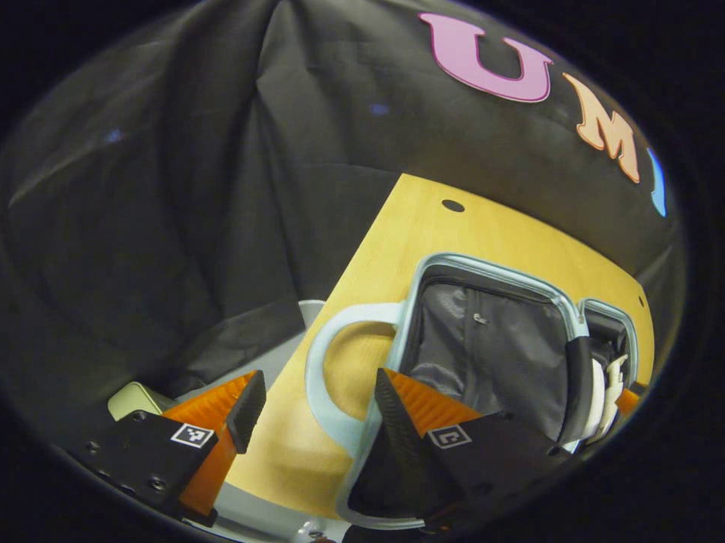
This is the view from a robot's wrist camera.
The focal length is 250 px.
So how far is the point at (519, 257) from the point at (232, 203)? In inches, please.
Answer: 26.2
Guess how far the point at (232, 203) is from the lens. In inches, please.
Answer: 20.5
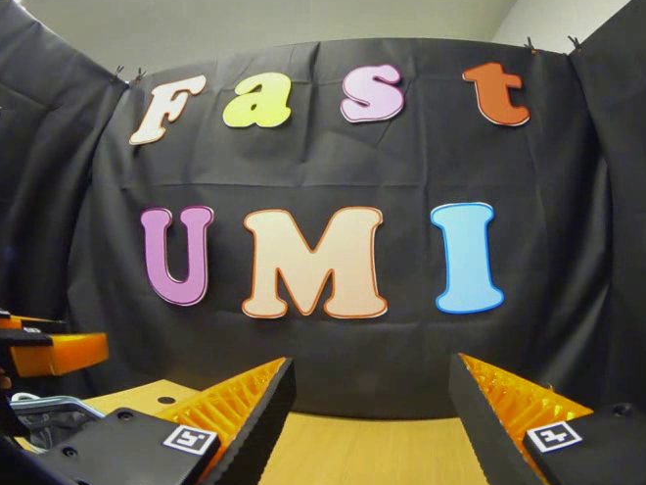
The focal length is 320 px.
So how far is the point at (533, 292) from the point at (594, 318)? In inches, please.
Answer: 10.2
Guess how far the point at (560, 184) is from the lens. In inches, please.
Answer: 27.1
